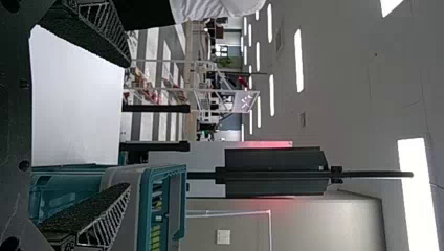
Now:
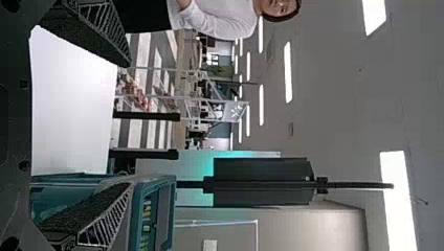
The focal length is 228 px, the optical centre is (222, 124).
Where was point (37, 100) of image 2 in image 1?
[44, 90]
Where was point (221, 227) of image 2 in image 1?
[234, 217]
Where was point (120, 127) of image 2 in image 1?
[132, 120]
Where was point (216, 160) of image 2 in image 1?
[227, 151]
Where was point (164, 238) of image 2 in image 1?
[177, 228]
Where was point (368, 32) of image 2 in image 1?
[384, 13]
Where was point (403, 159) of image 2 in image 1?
[423, 147]
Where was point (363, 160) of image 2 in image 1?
[380, 148]
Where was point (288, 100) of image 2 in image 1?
[299, 90]
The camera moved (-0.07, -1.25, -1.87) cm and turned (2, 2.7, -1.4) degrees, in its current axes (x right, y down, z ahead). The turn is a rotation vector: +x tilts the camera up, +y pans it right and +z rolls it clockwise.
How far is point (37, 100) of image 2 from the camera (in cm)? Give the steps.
Match in image 1: (44, 90)
Lens distortion: small
With the camera's turn undone = (44, 90) rotated by (-2, -2.7, 1.4) degrees = (28, 92)
Disparity in x = 28 - 37 = -9 px, too small to triangulate
Estimated depth ~ 41.9 cm
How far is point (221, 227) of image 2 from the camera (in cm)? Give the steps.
Match in image 1: (234, 217)
Lens distortion: small
With the camera's turn undone = (234, 217) rotated by (-2, -2.7, 1.4) degrees = (221, 226)
Disparity in y = 226 - 227 = -1 px, too small to triangulate
Estimated depth ~ 215.8 cm
